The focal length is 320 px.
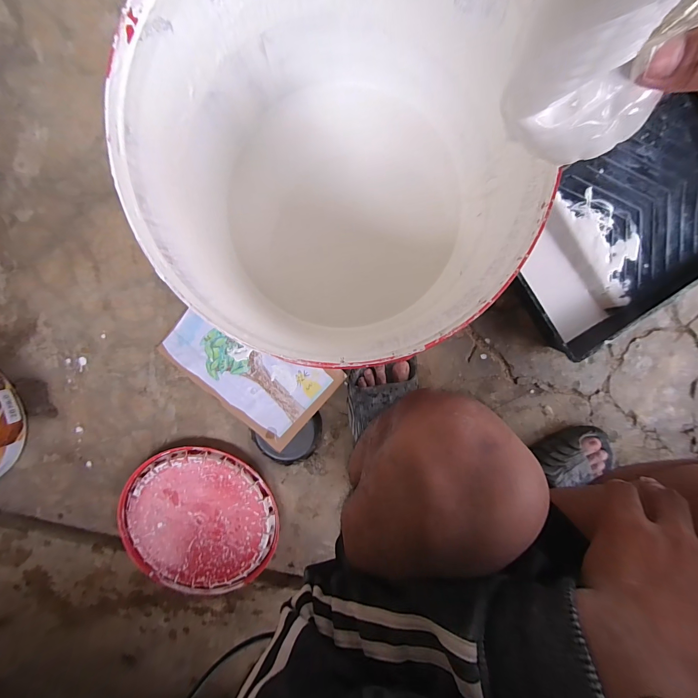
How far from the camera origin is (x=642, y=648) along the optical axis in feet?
0.498

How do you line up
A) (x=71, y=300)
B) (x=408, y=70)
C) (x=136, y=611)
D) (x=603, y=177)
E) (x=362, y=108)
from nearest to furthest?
(x=408, y=70)
(x=362, y=108)
(x=603, y=177)
(x=71, y=300)
(x=136, y=611)

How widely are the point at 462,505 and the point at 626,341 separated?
2.001 feet

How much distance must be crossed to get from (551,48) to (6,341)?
0.824 m

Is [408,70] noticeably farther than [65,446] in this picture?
No

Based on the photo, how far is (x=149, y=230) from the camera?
23.3 cm

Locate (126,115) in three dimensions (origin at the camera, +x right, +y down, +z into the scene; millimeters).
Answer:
(-155, -162, 222)

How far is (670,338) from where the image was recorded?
0.591 metres

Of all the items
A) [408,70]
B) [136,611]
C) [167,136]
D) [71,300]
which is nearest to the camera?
[167,136]

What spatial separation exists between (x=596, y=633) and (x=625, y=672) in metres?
0.015

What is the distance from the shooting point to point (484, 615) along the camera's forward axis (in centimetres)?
19.1

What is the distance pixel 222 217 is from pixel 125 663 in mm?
883

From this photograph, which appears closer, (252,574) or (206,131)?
(206,131)

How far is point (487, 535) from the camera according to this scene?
18.3 centimetres

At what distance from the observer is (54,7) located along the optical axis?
0.512m

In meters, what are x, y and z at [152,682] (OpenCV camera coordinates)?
(-0.406, 0.690, 0.661)

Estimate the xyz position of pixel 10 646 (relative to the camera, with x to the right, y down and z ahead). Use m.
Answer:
(-0.653, 0.573, 0.617)

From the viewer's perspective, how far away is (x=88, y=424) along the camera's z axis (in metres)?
0.597

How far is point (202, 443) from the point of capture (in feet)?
1.992

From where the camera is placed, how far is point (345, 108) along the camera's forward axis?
0.367 m

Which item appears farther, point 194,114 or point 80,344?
point 80,344

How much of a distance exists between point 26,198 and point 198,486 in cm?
58.5

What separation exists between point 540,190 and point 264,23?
0.268 metres
